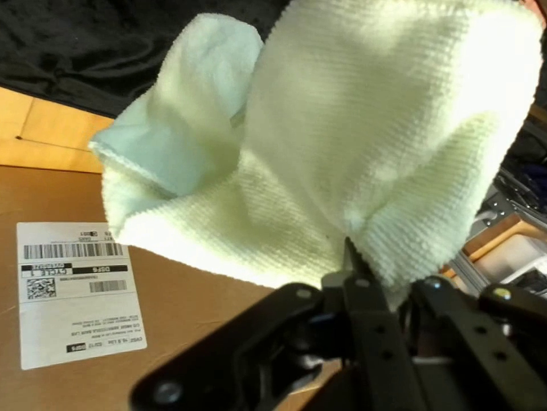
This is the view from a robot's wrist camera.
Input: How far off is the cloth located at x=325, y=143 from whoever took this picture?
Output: Depth: 15.3 centimetres.
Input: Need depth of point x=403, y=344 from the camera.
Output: 9.1 centimetres, roughly.
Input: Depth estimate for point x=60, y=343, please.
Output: Close to 37.5 centimetres.
